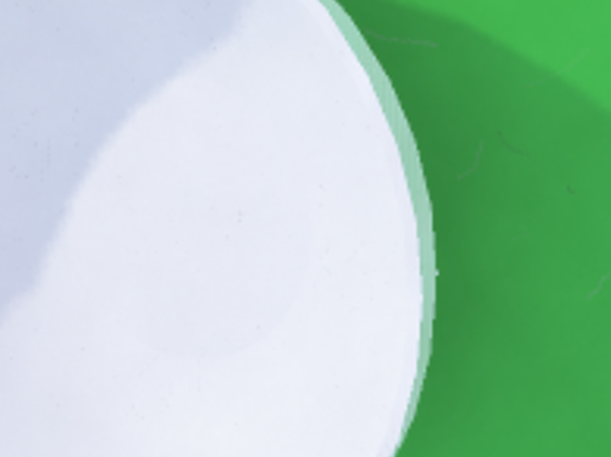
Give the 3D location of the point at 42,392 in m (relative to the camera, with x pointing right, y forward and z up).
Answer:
(-0.068, 0.490, -0.042)

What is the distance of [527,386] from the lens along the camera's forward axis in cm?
44.3

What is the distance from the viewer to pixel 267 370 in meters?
0.468

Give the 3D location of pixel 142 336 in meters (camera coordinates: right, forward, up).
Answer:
(-0.041, 0.484, -0.027)

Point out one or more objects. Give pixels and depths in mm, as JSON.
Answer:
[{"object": "bowl", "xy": [92, 242], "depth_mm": 486}]

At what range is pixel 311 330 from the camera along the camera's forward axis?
1.509 feet

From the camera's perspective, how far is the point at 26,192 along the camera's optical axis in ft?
1.609

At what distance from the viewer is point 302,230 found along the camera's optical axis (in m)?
0.458

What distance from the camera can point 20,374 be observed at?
1.610ft

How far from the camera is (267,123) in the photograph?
457mm

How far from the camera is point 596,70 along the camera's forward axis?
16.62 inches
